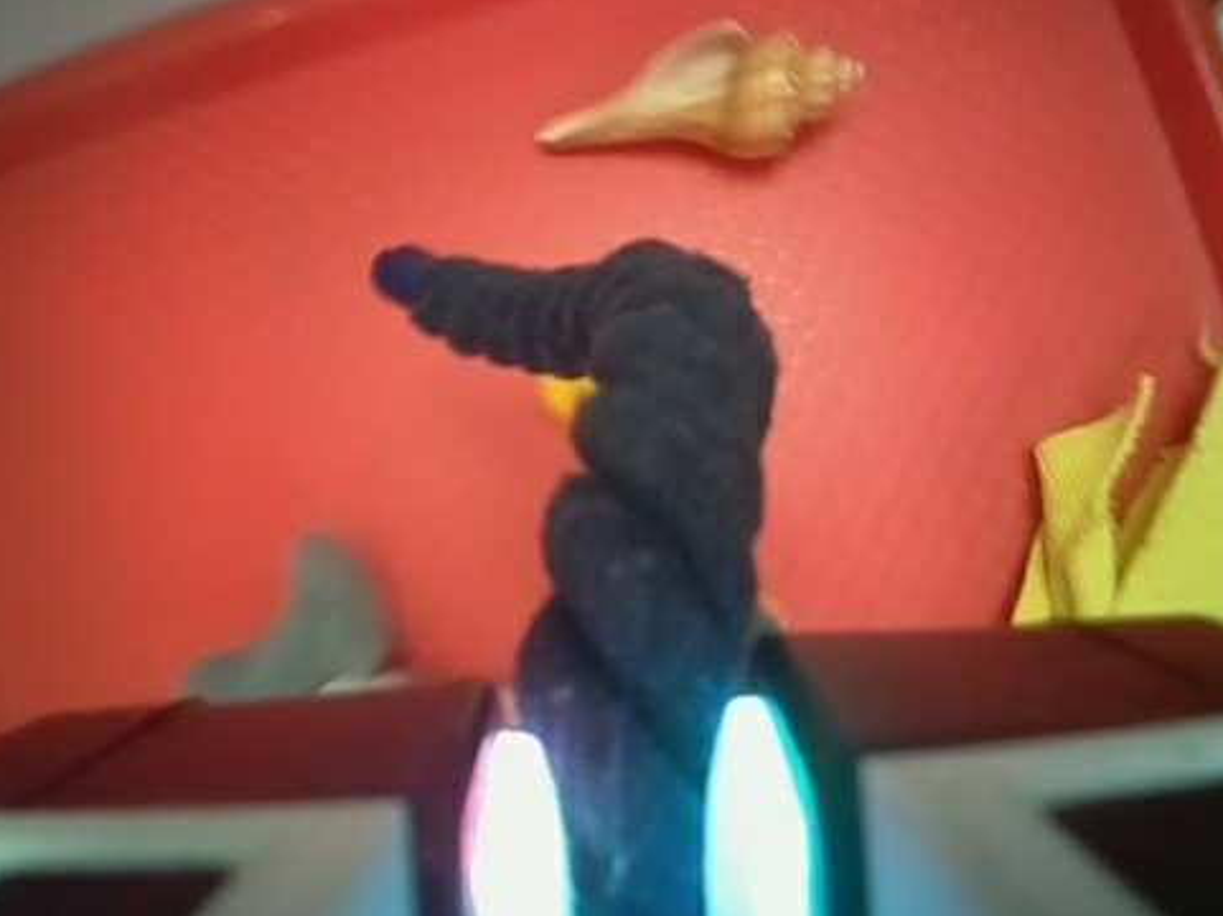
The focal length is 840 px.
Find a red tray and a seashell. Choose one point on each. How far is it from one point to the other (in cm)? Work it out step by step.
Red tray: at (143, 372), depth: about 24.0 cm
Seashell: at (731, 92), depth: about 22.0 cm
Gap across the image: about 18.4 cm
Depth gap = 24.0 - 22.0 = 2.0 cm
Distance = sqrt(gap across the image^2 + depth gap^2) = sqrt(18.4^2 + 2.0^2) = 18.5 cm
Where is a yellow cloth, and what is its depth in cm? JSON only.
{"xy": [1181, 555], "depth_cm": 21.0}
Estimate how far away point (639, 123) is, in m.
0.233
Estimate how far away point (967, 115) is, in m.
0.239
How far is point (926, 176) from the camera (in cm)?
23.8
